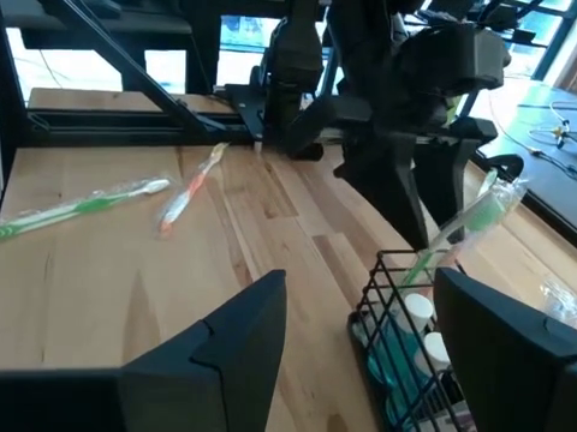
- If x were measured leftward from the right edge, which of the rack at column 433, row 413 and the image centre would have the higher x, the object or the centre?
a: the object
b: the centre
- b
- Would nudging the camera rightward bring the rack at column 433, row 413 closer to the middle of the view?
a: yes
b: no
- a
